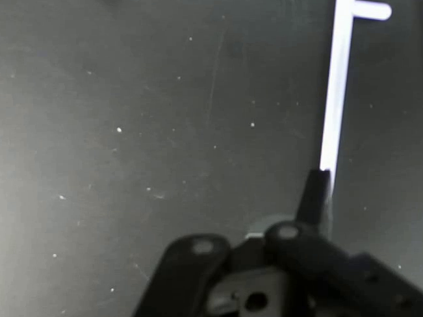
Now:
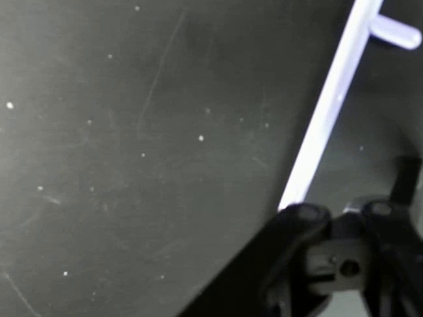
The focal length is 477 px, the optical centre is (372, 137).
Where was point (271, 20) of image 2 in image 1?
[282, 24]
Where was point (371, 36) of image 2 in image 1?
[354, 17]
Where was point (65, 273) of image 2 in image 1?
hidden
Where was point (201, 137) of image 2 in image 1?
[252, 123]
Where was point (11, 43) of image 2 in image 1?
[114, 84]
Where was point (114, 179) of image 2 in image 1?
[199, 171]
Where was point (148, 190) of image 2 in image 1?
[224, 174]
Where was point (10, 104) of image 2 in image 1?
[119, 129]
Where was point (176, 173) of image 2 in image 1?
[241, 156]
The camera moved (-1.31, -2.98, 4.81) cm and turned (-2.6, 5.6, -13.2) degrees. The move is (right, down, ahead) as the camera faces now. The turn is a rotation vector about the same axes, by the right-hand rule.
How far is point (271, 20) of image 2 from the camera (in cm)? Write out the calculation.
In image 1: (282, 24)
Lens distortion: small
With the camera's turn undone = (282, 24) rotated by (2.6, -5.6, 13.2) degrees = (264, -25)
Disparity in y = -25 - 20 = -45 px
Pixels from centre = -25 - 137 = -162 px
Depth = (focal length · move down - pixels from centre · move ahead) / disparity = (477 · (-2.98) - (-162) · 4.81) / (-45) = (-1421.46 - (-779.22)) / (-45) = -642.24 / (-45) = 14.3 cm
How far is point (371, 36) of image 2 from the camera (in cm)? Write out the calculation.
In image 1: (354, 17)
Lens distortion: small
With the camera's turn undone = (354, 17) rotated by (2.6, -5.6, 13.2) degrees = (338, -13)
Disparity in y = -13 - 36 = -49 px
Pixels from centre = -13 - 137 = -150 px
Depth = (focal length · move down - pixels from centre · move ahead) / disparity = (477 · (-2.98) - (-150) · 4.81) / (-49) = (-1421.46 - (-721.5)) / (-49) = -699.96 / (-49) = 14.3 cm
